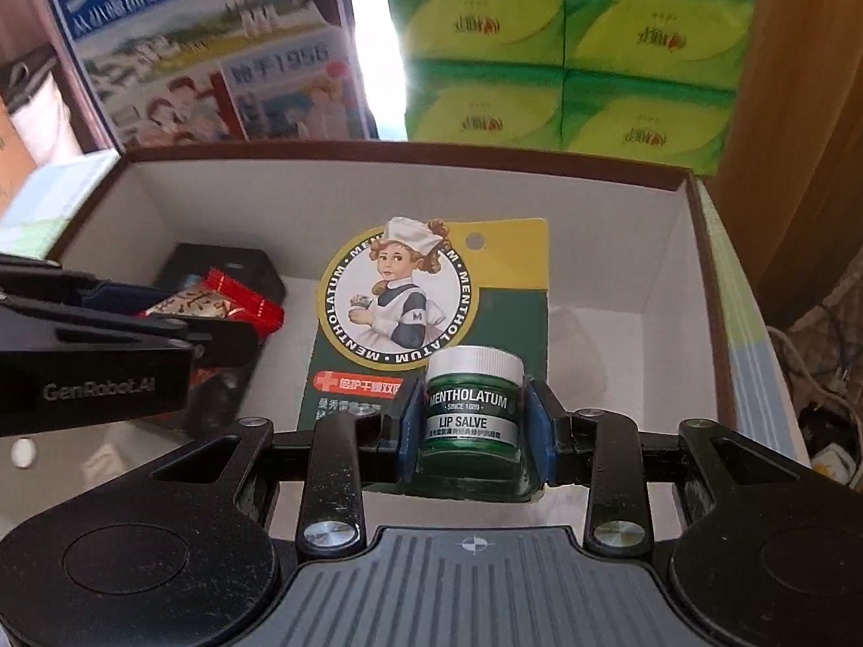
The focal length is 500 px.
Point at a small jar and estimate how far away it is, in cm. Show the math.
Pixel: (473, 383)
Endpoints: (469, 477), (477, 346)
Apparent size = √((477 - 469)² + (477 - 346)²) = 131 px
True size ≈ 3.6 cm
Depth = focal length × true size / apparent size = 500 × 3.6 / 131 = 13.7 cm
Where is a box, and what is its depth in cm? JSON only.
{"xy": [492, 10], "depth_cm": 31.1}
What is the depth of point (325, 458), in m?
0.076
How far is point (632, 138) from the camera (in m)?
0.360
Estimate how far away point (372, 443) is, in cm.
9.4
